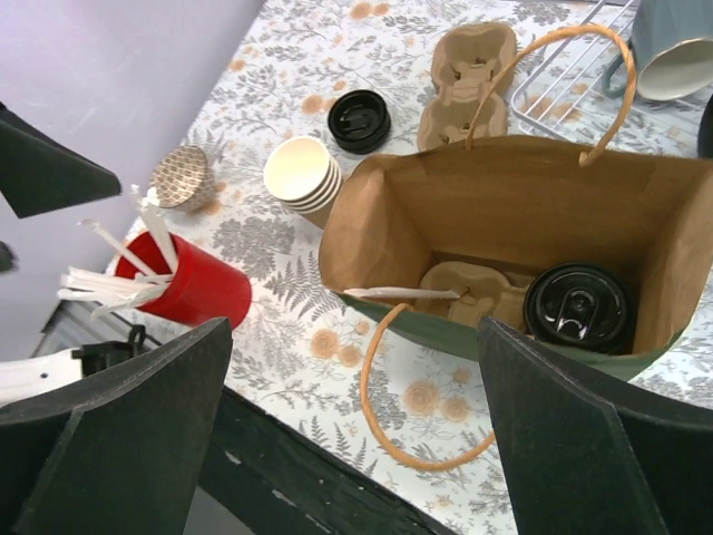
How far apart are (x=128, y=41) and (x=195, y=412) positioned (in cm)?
82.0

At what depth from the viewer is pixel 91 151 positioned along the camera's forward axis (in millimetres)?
739

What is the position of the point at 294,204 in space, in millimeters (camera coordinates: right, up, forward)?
(-75, 82, 531)

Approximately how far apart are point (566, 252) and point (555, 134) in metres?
0.226

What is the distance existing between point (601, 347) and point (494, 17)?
21.60 inches

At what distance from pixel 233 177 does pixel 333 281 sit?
19.60 inches

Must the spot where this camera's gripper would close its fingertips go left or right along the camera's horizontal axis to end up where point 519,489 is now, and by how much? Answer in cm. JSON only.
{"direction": "right", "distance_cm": 4.3}

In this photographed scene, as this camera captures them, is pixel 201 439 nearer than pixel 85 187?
Yes

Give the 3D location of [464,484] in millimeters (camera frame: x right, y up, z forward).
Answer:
(116, -230, 472)

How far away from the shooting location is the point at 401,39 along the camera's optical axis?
2.350ft

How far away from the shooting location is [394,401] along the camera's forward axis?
527 millimetres

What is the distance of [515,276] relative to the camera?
0.485 metres

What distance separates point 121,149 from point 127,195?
85 mm

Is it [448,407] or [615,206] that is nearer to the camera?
[615,206]

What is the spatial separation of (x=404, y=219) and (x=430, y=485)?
298 millimetres

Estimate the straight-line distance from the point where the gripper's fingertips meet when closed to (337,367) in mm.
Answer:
432

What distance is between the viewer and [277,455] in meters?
0.558

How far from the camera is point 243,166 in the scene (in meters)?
0.750

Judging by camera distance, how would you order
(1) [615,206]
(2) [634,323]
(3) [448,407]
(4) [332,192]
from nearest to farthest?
(1) [615,206]
(2) [634,323]
(3) [448,407]
(4) [332,192]

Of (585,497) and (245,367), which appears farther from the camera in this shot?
(245,367)

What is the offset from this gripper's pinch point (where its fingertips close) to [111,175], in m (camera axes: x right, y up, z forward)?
(-0.145, 0.077, 0.111)

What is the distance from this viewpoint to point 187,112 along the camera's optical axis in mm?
859

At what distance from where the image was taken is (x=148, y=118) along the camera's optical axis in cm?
80.1

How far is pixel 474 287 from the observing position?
50.9 centimetres

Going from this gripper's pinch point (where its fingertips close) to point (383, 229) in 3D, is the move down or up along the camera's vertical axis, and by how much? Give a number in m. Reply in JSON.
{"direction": "up", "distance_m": 0.055}

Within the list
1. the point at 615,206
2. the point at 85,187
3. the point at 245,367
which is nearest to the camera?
the point at 85,187

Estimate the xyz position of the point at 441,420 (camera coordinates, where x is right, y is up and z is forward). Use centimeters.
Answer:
(9.7, -17.0, 50.0)
